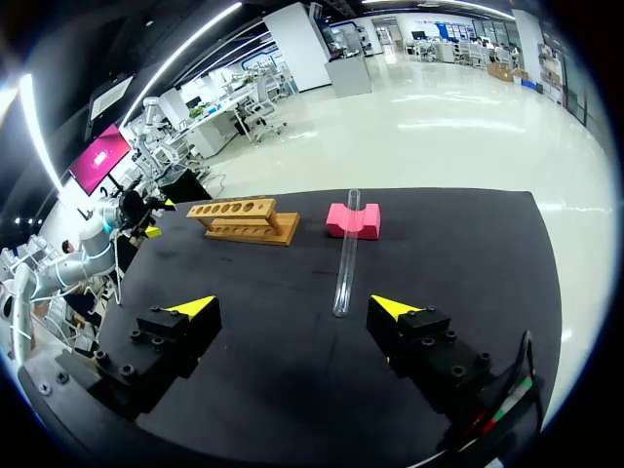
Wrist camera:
Need depth of the spot at (x=319, y=108) from the camera.
323cm.

If I'm looking through this camera, how far away is the spot at (x=342, y=105)?
297cm.

So is the spot at (x=358, y=152) further from the camera than 480cm, would you say?
No.

Distance between the spot at (x=281, y=337) and the spot at (x=245, y=193) please
206cm.

What's the distance from my viewpoint to the spot at (x=245, y=193)?
218cm.

Range to the spot at (x=281, y=337)?
26cm.

Compute the depth of the spot at (x=397, y=121) in camera coordinates.
209cm.

The spot at (x=225, y=190) is how far from the camera?
240cm.

